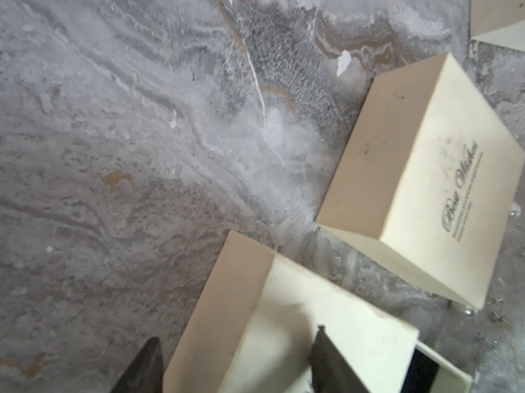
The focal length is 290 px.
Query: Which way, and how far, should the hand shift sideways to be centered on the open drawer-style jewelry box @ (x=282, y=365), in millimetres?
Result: 14 millimetres to the right.
